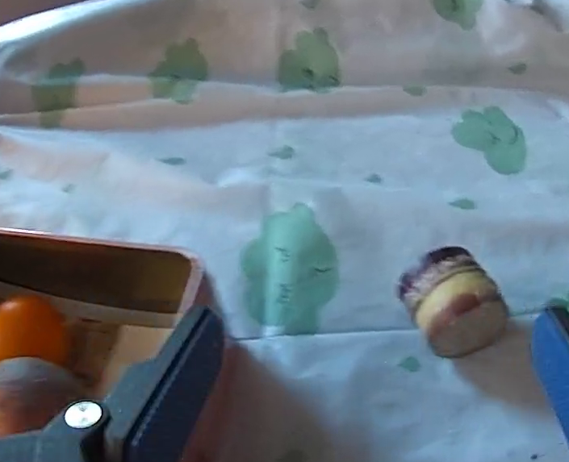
As for pixel 194,341 and pixel 16,156, the farther away is pixel 16,156.
Looking through the camera, pixel 327,345 is about 18.4 cm away.
Looking through the camera, pixel 508,118 is about 28.1 cm away.
